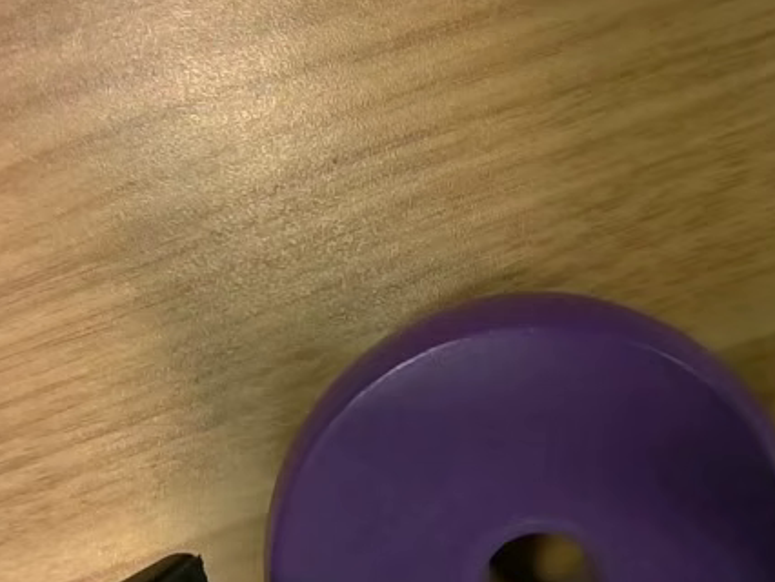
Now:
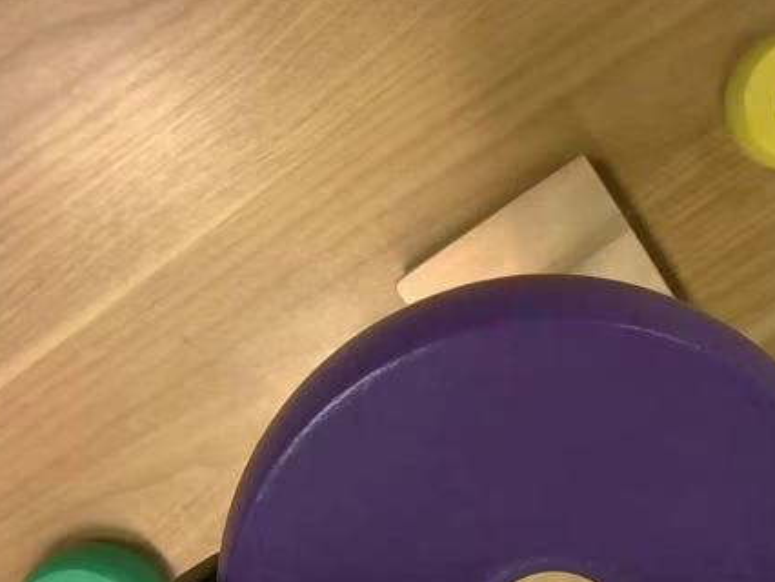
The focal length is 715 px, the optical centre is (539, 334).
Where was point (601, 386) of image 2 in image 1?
moved
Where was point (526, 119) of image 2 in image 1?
out of view
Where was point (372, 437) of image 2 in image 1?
moved
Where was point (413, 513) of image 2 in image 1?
moved
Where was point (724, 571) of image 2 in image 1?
moved
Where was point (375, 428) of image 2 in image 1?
moved
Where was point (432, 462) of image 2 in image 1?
moved
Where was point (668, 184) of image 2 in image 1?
out of view
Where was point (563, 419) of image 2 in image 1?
moved
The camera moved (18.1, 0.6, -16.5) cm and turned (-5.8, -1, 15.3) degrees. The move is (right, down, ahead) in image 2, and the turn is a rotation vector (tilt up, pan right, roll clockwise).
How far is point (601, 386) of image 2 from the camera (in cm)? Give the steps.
Match in image 1: it moved, so can't triangulate
Depth by eye ≈ 7.1 cm
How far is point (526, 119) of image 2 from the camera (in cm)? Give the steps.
Match in image 1: out of view, so can't triangulate
Depth by eye ≈ 26.9 cm
